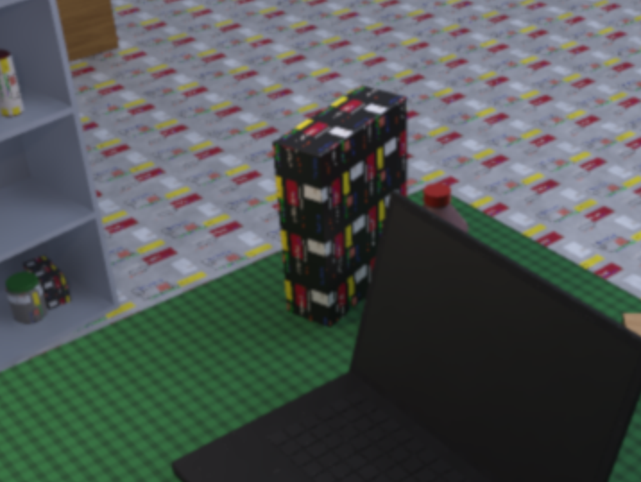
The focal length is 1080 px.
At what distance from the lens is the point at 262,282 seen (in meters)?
1.311

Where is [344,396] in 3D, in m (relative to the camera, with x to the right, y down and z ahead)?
(0.025, 0.160, 1.101)

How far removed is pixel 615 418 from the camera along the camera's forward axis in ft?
2.842

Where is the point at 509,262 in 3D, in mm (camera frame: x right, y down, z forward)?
(167, 19, 950)

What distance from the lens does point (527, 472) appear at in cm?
94.6

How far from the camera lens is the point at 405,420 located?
1.065 metres

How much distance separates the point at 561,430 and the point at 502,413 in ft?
0.228

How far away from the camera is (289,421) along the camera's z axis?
3.520ft

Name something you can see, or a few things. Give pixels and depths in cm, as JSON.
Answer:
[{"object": "box", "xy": [337, 199], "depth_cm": 116.0}, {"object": "laptop", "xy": [432, 450], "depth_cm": 102.4}]

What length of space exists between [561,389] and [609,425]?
5.7 centimetres

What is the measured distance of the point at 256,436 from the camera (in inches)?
41.64

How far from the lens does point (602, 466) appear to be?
880mm

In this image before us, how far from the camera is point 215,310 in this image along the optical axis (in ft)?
4.152
